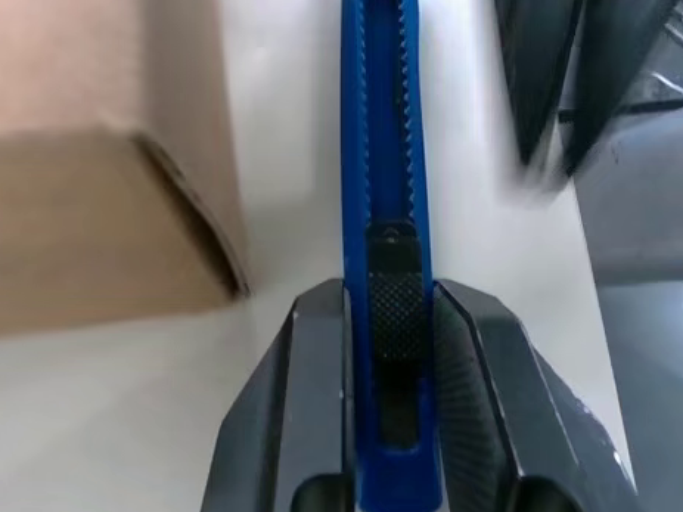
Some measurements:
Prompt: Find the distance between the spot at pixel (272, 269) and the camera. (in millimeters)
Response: 113mm

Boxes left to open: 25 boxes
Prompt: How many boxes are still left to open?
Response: 25 boxes

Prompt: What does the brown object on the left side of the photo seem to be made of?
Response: Cardboard

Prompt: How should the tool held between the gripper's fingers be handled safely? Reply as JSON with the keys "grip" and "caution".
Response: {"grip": "hold it firmly by the handle", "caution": "keep the blade retracted when not cutting"}

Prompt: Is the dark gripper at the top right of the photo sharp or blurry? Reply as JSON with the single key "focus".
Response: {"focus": "blurry"}

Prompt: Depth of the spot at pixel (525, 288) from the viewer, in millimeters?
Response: 116mm

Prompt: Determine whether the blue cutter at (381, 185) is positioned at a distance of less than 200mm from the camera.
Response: yep

